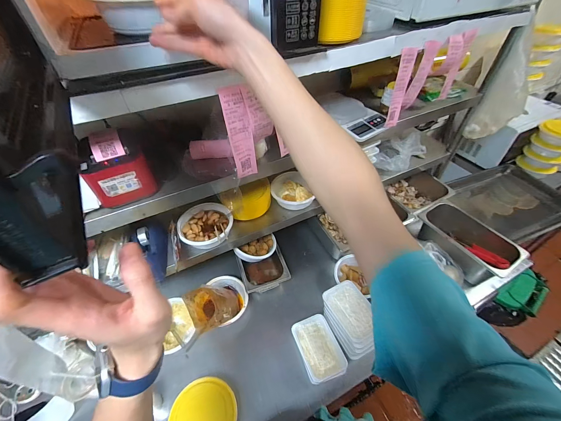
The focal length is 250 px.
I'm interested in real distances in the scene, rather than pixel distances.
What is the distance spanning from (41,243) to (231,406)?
72.2 centimetres

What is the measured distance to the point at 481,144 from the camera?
1.32 metres

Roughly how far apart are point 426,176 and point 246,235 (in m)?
0.86

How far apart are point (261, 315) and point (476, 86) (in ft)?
3.72

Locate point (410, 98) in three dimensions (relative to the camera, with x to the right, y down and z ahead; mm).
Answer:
(377, -326, 736)

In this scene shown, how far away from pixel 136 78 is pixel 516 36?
103.7cm

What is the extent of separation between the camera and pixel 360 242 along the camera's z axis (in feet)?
0.99

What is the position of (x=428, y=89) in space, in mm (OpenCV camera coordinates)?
(533, -436, 911)

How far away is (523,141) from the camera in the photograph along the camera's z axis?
1.25m

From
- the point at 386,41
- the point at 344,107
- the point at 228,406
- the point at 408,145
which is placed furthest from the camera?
the point at 408,145

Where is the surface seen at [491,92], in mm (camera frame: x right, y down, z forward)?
(720, -404, 866)

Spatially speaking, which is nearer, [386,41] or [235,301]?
[386,41]

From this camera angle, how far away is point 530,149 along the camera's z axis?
1274 mm

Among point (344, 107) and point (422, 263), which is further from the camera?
point (344, 107)

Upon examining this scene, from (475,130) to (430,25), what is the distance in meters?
0.52

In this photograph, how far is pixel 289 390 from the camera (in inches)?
30.13

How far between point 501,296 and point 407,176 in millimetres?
783

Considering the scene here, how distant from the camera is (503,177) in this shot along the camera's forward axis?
138.4 centimetres

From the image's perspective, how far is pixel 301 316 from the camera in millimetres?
918

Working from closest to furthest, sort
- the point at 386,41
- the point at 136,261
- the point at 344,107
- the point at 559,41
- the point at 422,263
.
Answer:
the point at 136,261, the point at 422,263, the point at 386,41, the point at 344,107, the point at 559,41

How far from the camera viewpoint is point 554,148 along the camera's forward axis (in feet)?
3.95

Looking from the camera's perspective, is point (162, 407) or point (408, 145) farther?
point (408, 145)

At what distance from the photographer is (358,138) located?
27.54 inches
